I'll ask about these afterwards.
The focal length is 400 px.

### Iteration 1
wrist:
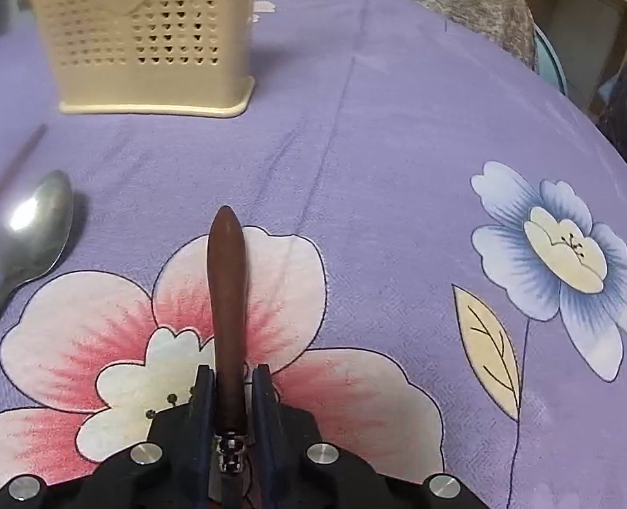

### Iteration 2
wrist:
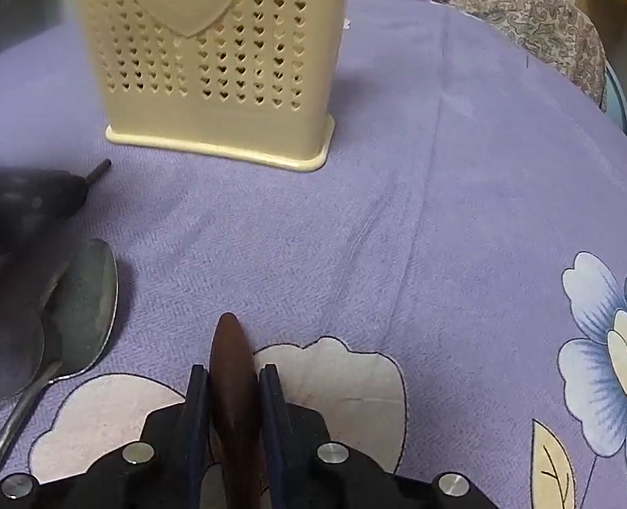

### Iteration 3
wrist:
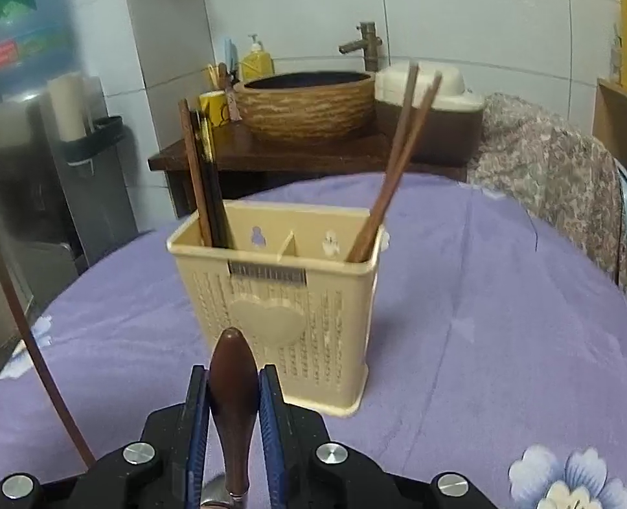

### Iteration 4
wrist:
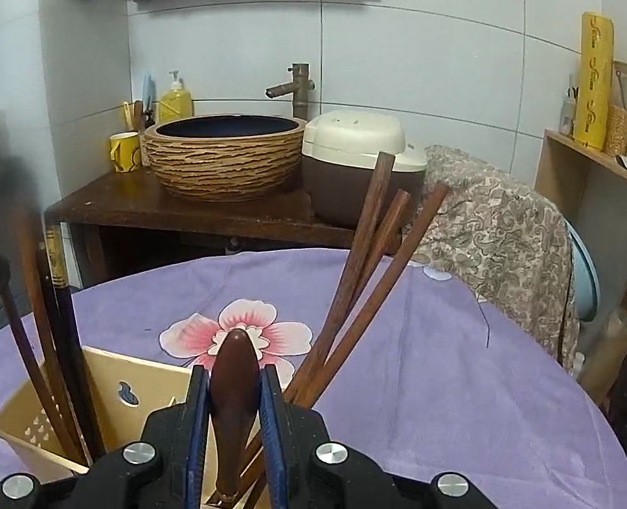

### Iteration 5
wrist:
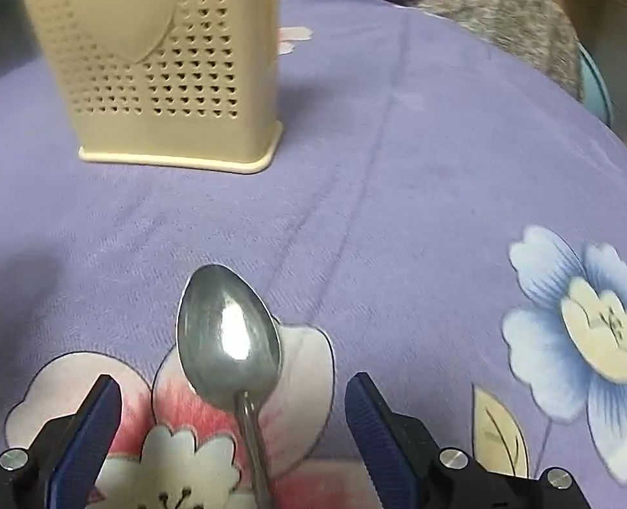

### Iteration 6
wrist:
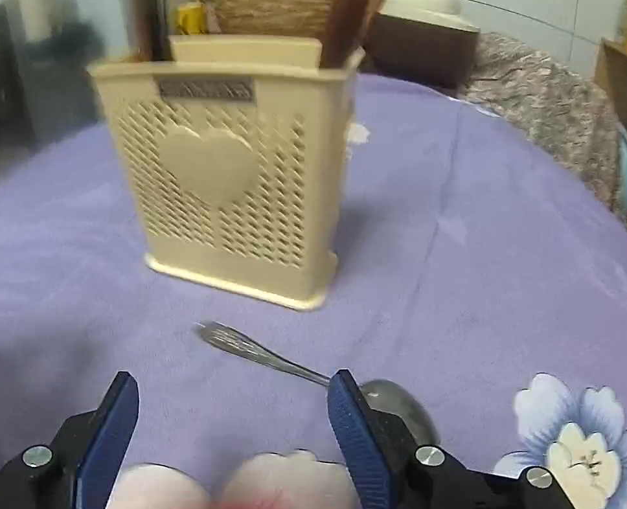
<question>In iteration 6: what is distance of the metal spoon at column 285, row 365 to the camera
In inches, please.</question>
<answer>9.0</answer>
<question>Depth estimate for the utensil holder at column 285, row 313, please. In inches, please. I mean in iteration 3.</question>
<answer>10.5</answer>
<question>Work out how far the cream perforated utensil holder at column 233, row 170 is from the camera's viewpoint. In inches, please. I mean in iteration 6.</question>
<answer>8.0</answer>
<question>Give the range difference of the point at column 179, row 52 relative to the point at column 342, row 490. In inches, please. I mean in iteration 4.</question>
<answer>38.3</answer>
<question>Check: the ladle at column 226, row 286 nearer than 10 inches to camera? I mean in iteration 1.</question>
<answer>yes</answer>
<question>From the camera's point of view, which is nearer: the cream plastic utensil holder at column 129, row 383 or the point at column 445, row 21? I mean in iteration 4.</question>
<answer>cream plastic utensil holder at column 129, row 383</answer>
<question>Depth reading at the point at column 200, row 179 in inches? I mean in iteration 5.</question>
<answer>8.6</answer>
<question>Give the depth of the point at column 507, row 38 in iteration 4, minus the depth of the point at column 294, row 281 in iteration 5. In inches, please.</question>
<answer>29.9</answer>
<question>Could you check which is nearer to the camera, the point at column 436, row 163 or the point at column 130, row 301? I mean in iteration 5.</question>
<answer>point at column 130, row 301</answer>
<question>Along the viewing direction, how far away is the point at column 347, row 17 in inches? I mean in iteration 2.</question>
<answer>15.8</answer>
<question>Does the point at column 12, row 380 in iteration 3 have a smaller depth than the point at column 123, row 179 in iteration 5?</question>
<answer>no</answer>
